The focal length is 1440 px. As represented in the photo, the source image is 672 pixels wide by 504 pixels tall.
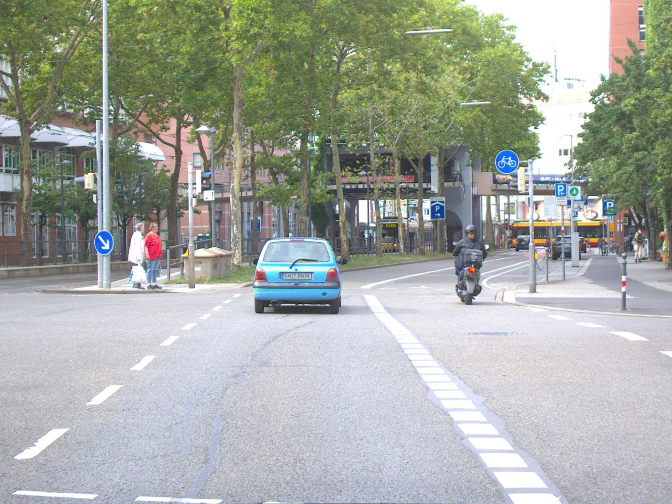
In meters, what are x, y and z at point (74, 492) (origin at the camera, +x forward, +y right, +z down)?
(8.19, -1.49, 1.36)

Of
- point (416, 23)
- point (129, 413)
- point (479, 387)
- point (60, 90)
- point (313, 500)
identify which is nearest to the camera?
point (313, 500)

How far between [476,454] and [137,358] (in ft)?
23.8

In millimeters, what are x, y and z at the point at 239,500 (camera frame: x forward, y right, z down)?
(7990, -536, 1367)

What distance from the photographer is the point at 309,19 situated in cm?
4255

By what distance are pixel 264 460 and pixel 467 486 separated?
1.51m

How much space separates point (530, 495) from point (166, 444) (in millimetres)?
2808

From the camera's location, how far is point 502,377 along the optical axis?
14.3m

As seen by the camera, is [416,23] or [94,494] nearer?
[94,494]

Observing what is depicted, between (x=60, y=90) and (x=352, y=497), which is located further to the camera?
(x=60, y=90)

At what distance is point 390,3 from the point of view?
177 ft

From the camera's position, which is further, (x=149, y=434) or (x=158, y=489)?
(x=149, y=434)

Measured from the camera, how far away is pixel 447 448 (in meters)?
9.78

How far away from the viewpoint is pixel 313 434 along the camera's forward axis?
413 inches

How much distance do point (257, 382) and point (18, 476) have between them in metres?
5.44

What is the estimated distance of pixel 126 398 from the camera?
41.3 ft

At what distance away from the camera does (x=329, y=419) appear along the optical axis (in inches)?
442

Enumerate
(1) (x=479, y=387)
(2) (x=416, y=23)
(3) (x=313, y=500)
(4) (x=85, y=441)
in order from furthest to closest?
(2) (x=416, y=23)
(1) (x=479, y=387)
(4) (x=85, y=441)
(3) (x=313, y=500)

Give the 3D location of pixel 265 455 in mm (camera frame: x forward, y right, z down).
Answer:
(9499, -464, 1336)

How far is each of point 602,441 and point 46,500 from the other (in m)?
4.12

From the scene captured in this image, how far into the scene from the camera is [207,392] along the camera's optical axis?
13089 millimetres

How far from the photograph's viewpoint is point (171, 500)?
7921mm

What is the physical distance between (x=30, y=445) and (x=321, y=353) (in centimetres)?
736
